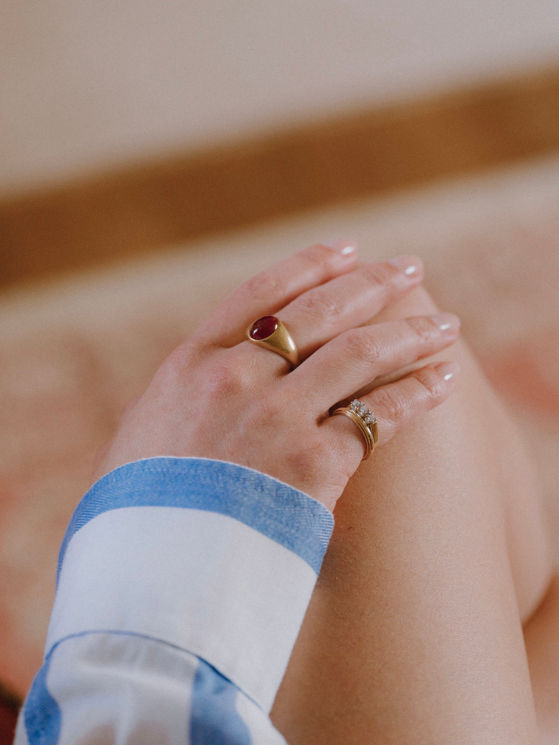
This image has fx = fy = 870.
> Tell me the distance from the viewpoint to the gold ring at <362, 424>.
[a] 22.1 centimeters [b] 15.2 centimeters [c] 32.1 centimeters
[c]
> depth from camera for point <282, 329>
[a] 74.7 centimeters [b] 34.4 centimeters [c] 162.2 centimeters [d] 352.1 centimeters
[b]
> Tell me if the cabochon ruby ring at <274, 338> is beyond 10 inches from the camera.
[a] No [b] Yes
[b]
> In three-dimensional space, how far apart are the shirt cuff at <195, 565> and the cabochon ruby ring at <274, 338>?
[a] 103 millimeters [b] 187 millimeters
[a]
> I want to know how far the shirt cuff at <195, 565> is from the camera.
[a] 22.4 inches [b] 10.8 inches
[b]
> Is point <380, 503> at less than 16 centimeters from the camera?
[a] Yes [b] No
[b]
